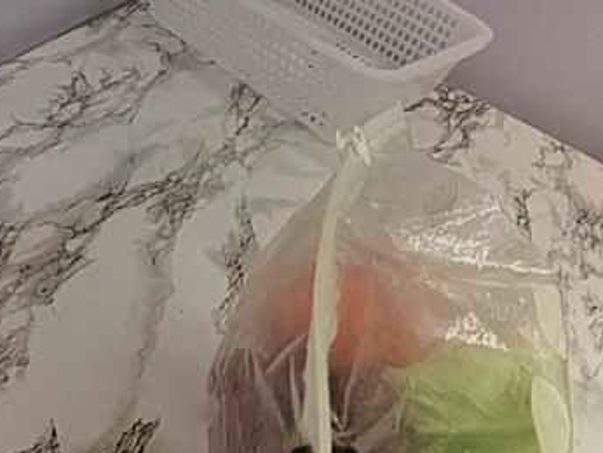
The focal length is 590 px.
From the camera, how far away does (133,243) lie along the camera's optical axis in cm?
39.1

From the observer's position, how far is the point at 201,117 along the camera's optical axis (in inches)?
20.28

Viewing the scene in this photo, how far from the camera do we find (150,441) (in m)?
0.297

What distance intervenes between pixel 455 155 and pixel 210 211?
278mm

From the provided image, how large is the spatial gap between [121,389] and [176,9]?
404mm

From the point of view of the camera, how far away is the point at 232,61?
21.86 inches

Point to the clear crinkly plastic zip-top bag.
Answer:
(448, 293)

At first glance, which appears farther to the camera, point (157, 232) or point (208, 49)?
point (208, 49)

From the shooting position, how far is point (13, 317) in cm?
32.3

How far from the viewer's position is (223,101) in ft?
1.776

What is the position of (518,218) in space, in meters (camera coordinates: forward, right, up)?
(0.534, 0.206, 0.005)

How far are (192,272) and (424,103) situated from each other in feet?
1.229

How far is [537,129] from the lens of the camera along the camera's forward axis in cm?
68.6

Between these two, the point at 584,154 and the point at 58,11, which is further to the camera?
the point at 584,154

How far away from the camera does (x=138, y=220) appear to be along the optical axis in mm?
408

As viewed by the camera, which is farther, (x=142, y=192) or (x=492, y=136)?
(x=492, y=136)

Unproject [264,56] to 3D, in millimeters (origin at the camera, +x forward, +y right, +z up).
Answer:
(515, -34, 153)

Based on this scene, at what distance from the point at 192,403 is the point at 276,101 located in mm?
319
